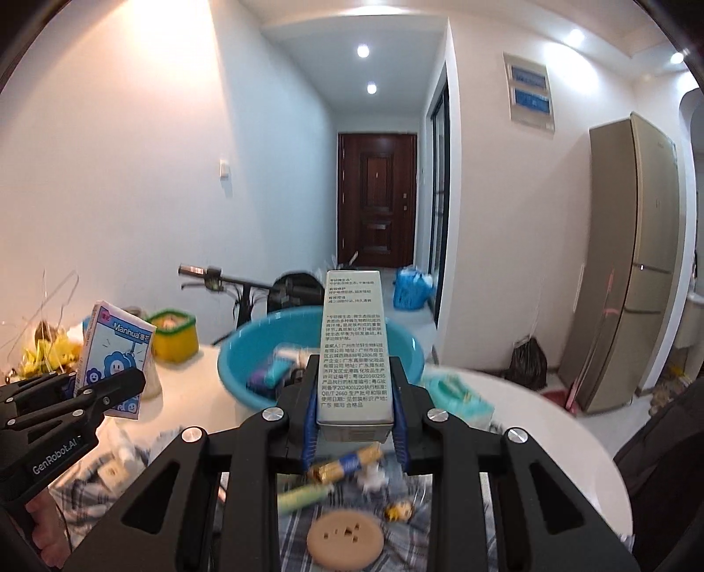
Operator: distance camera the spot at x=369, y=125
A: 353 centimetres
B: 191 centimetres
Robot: A
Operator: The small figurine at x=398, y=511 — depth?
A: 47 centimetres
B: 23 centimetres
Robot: B
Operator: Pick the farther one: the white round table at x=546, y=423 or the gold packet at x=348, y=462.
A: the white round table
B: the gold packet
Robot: A
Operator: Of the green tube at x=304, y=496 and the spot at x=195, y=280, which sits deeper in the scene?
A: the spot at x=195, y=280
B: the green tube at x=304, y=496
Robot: A
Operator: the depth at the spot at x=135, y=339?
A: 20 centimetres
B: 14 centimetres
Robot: B
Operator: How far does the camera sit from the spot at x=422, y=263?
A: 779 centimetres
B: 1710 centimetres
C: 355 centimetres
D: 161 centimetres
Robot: C
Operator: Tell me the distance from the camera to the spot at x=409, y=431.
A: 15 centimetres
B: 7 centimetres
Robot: B
